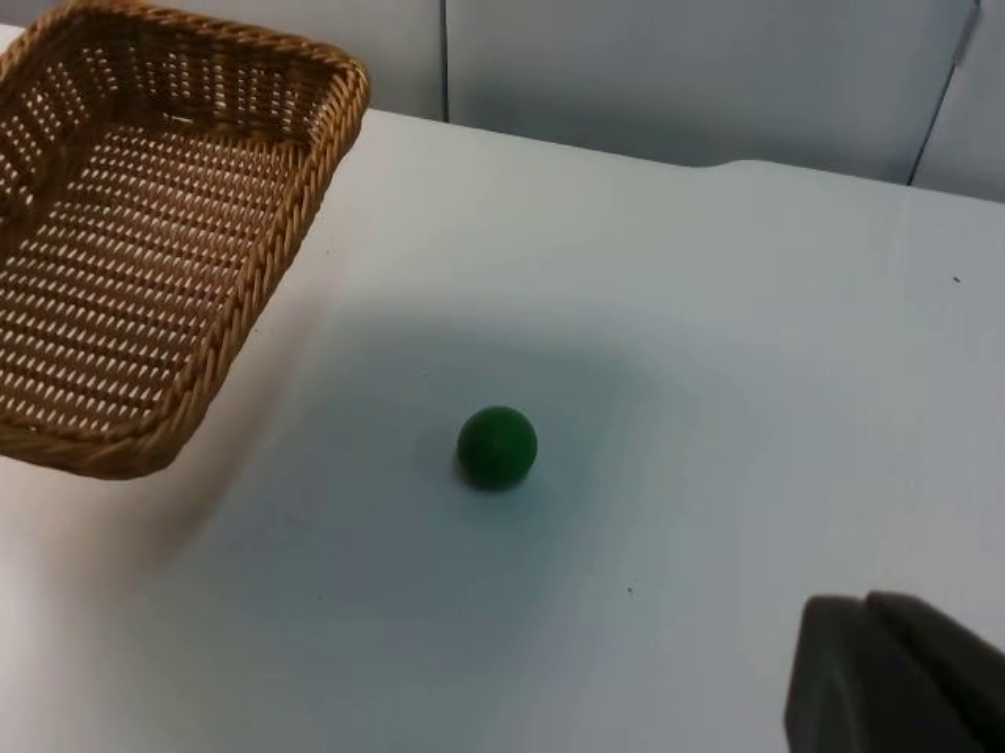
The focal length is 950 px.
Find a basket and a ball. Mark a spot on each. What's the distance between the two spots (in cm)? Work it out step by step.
Basket: at (149, 236), depth ≈ 55.8 cm
Ball: at (498, 447), depth ≈ 51.7 cm
Gap in the image plane ≈ 23.5 cm
Depth gap = 55.8 - 51.7 = 4.1 cm
Total distance = sqrt(gap in the image plane^2 + depth gap^2) = sqrt(23.5^2 + 4.1^2) = 23.9 cm
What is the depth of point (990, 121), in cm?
75.3
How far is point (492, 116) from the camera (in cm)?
87.9
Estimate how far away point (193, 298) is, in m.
0.533
